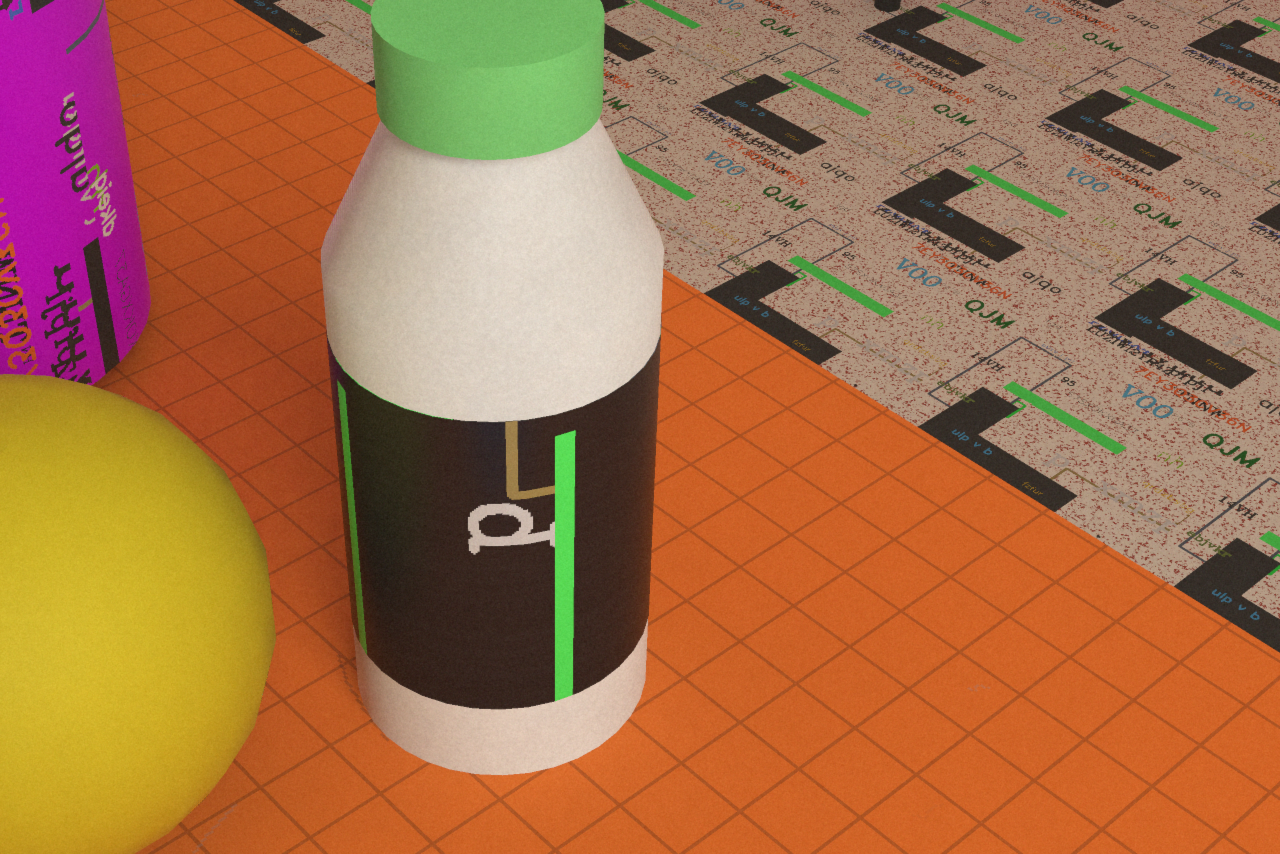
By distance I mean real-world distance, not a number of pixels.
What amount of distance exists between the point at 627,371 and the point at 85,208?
5.28 inches

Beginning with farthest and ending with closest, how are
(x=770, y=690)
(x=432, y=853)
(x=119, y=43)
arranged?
(x=119, y=43), (x=770, y=690), (x=432, y=853)

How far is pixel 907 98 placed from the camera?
1.93 metres

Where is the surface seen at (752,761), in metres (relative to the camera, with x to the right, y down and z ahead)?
(0.018, 0.053, 0.308)

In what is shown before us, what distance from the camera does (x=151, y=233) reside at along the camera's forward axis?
0.42m

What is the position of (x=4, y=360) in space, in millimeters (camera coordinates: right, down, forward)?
(-116, -12, 352)

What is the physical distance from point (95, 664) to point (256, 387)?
0.14 metres

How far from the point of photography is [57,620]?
0.808ft

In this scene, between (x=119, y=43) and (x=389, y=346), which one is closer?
(x=389, y=346)

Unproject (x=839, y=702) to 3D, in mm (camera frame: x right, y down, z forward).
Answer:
(33, 45, 319)

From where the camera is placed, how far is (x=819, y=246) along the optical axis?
1712mm

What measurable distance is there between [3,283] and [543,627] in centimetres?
12.7

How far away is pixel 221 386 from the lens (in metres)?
0.38

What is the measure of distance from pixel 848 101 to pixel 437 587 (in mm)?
1690

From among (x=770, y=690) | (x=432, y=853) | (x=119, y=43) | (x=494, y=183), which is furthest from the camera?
(x=119, y=43)

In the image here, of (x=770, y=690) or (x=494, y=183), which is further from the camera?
(x=770, y=690)

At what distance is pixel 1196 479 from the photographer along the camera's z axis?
1473 mm

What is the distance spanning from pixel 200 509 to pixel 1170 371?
140.5 cm

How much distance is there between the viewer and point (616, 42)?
2002 millimetres

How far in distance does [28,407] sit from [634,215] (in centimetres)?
8.7

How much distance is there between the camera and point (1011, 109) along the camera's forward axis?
191.5cm

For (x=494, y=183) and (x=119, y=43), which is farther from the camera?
(x=119, y=43)

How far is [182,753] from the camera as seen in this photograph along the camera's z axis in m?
0.26
